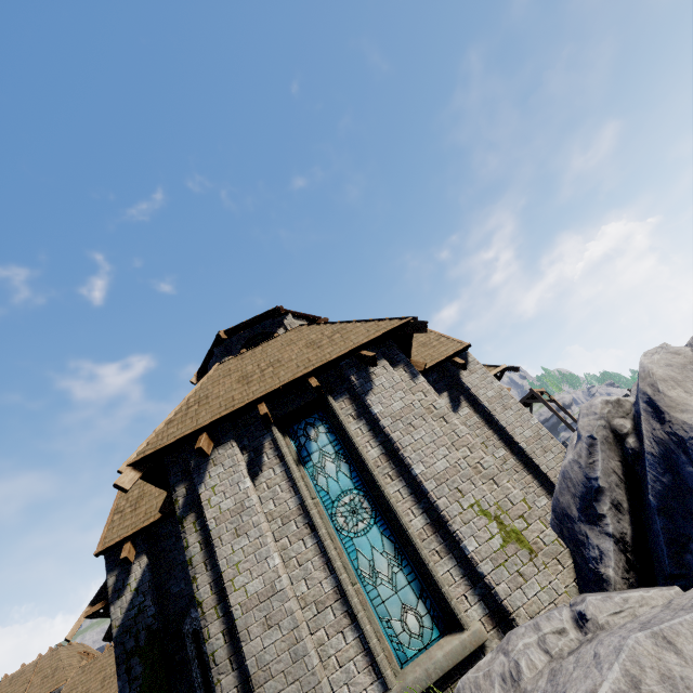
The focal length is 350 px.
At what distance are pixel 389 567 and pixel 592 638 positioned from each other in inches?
117

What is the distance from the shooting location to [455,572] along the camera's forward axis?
5.88 meters

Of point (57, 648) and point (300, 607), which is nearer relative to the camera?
point (300, 607)

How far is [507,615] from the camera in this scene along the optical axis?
5.38 meters

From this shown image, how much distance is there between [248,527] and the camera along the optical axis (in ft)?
21.0

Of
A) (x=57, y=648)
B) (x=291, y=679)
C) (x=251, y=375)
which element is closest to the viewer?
(x=291, y=679)

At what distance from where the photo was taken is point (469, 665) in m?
5.19

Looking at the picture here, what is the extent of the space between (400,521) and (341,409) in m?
2.56

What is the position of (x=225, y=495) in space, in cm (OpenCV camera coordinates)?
(-236, 291, 677)

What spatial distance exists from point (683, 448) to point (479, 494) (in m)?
3.10

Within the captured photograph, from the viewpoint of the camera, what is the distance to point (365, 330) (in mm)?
8930

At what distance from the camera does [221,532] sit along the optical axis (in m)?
6.39

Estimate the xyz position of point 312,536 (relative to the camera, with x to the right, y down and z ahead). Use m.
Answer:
(-0.63, 3.51, 6.39)

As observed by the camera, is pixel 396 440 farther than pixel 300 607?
Yes

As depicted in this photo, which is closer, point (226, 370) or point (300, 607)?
point (300, 607)

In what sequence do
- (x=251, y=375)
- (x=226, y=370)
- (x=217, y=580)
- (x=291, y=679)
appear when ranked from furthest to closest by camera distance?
(x=226, y=370)
(x=251, y=375)
(x=217, y=580)
(x=291, y=679)

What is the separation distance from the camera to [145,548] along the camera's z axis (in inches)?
361

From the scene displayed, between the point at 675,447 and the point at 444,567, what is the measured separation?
408cm

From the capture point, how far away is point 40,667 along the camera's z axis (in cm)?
2778

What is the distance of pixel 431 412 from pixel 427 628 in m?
3.74

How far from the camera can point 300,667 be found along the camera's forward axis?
5.20 metres

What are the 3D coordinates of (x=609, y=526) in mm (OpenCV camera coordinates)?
(4195, 2880, 5535)

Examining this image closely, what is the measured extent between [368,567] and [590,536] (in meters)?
3.72
